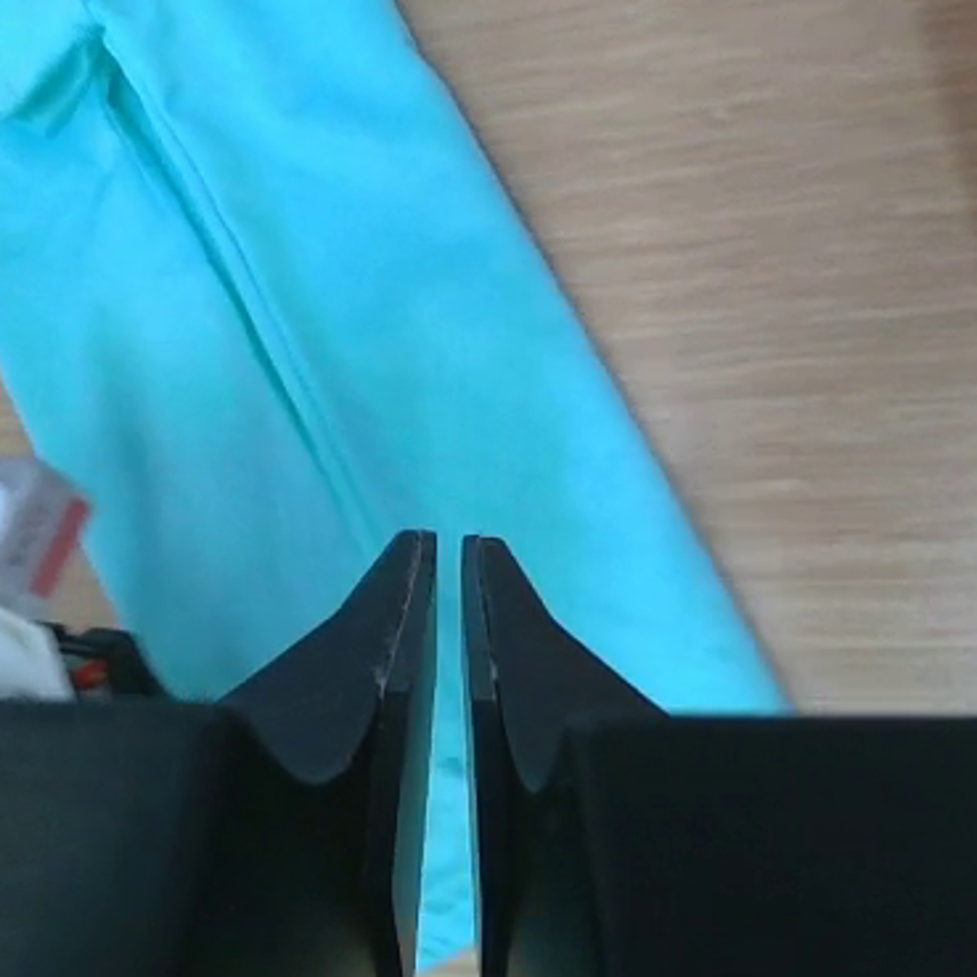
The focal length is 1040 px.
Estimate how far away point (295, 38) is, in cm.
39.2
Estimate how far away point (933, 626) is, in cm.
33.7
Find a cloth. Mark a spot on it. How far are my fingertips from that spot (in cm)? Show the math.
Where the fingertips would meet: pixel (442, 553), depth ≈ 14.9 cm
Cloth: pixel (274, 316), depth ≈ 38.9 cm
Ahead = object depth − fingertip depth = 38.9 − 14.9 = 24.0 cm
Right of the fingertips ≈ -6.8 cm
Down from the fingertips ≈ -6.0 cm
Distance = √(ahead² + right² + down²) = √(24.0² + (-6.8)² + (-6.0)²) = 25.7 cm
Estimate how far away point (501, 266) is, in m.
0.374
